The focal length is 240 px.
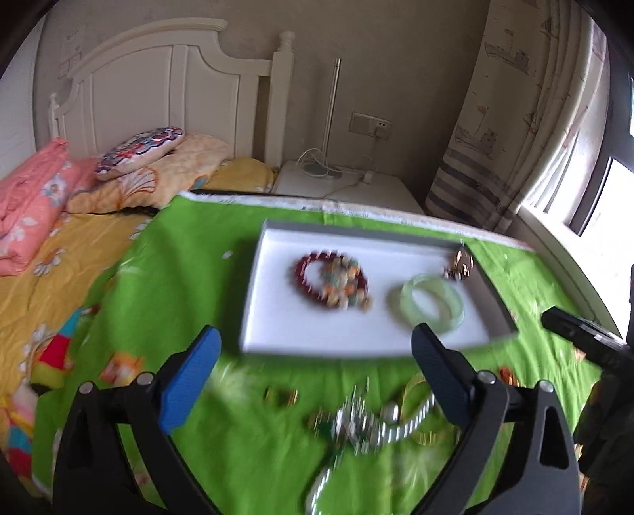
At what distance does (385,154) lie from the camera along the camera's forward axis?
964mm

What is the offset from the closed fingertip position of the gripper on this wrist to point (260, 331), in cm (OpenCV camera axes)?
(-4.9, 2.7, 7.4)

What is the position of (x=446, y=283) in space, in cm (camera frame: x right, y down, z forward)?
(15.4, 2.6, 25.9)

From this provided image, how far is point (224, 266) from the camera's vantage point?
0.851 ft

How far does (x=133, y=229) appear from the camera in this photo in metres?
0.537

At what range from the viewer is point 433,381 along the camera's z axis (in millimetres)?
78

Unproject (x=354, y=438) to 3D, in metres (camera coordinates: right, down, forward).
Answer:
(0.027, 0.124, 0.137)

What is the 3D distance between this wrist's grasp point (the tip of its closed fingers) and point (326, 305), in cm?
10.7

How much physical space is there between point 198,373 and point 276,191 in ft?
2.339

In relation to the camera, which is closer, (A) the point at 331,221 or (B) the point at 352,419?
(B) the point at 352,419

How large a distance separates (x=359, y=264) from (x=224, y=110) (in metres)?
0.902

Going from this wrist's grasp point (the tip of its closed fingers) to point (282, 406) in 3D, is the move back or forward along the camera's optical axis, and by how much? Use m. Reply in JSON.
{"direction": "forward", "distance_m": 0.028}

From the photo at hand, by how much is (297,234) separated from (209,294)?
0.420 feet

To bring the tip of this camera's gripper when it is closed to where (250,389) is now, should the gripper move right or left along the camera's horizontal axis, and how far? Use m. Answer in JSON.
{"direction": "left", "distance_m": 0.050}

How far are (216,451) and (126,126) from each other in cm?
131.2

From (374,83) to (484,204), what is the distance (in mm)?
624

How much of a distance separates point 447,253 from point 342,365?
0.810ft

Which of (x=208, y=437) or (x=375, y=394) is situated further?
(x=375, y=394)

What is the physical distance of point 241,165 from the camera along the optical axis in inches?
33.59

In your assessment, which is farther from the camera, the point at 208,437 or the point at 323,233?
the point at 323,233

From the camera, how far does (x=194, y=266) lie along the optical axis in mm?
248

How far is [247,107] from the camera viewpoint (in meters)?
0.800

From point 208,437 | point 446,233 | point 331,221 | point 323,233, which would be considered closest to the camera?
point 208,437

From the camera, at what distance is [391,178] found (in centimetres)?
98.5

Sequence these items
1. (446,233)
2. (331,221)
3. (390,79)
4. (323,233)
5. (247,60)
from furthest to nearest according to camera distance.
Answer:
(390,79) > (247,60) > (446,233) > (331,221) > (323,233)

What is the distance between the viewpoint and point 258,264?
0.251 meters

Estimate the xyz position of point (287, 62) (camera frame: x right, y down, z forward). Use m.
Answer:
(-0.105, -0.730, 0.677)
